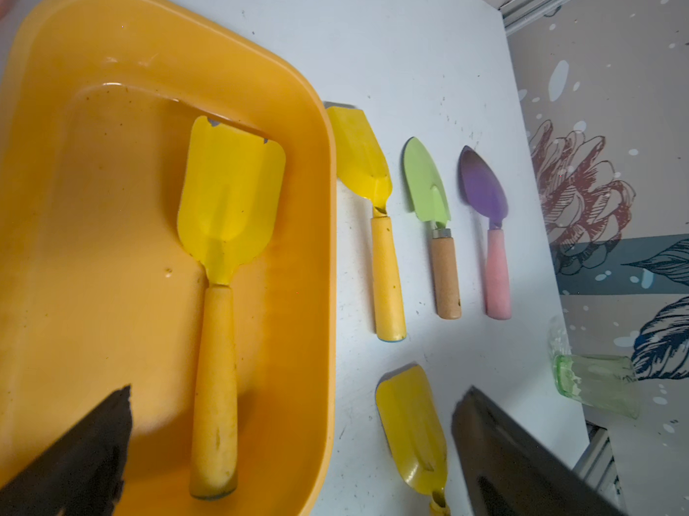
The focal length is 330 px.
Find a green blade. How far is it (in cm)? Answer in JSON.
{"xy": [428, 196], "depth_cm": 36.1}
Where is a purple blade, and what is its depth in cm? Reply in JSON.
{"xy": [480, 186], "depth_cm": 41.8}
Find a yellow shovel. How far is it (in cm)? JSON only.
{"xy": [235, 161], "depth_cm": 21.8}
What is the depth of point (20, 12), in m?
0.18
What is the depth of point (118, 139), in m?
0.20
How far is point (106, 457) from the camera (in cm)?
8.1
